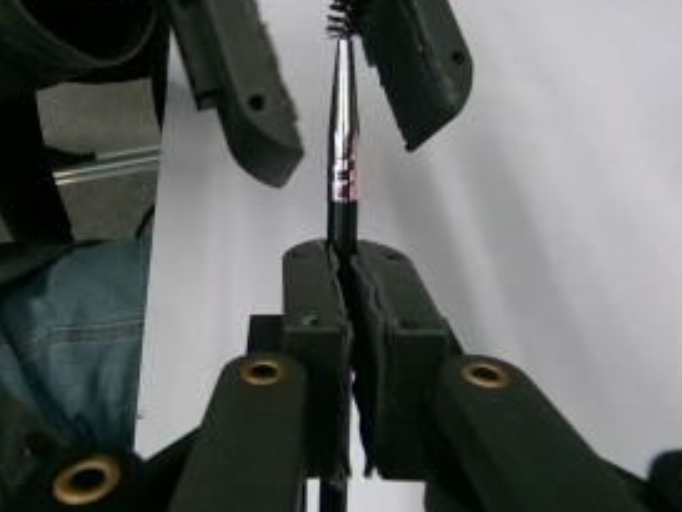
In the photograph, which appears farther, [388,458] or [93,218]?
[93,218]

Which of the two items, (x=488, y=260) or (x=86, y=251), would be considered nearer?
(x=488, y=260)

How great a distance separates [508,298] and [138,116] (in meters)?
1.36

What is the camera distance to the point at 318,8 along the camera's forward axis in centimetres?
36.9

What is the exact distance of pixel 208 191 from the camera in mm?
277

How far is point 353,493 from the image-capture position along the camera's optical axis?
185 millimetres

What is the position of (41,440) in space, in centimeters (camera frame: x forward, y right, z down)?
(28.3, -16.4, 10.1)

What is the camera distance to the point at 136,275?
37.7 centimetres

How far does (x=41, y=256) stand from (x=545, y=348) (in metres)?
0.35

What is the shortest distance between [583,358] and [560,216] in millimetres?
68

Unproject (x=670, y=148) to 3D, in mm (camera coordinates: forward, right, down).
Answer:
(263, 150, -50)

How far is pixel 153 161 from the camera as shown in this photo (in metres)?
1.26

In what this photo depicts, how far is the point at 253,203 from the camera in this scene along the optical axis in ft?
0.88

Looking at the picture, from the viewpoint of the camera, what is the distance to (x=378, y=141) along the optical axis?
11.29 inches

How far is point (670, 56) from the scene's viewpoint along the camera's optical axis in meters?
0.30

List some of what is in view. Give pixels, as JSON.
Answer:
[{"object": "brush", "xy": [345, 133]}]

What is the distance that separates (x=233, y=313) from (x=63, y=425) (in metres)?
0.18

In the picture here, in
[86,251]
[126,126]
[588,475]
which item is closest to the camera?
[588,475]
